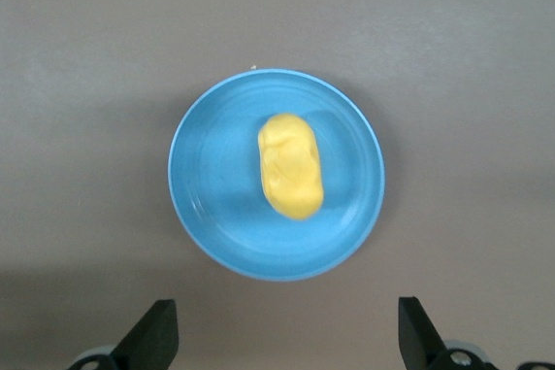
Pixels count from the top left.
Robot, how far up or down in your own frame do you need to shift to line up with the potato? A rough figure will do. up by 45 mm
Robot self-check: advance 100 mm in gripper direction; still short of the potato? Return a boolean. true
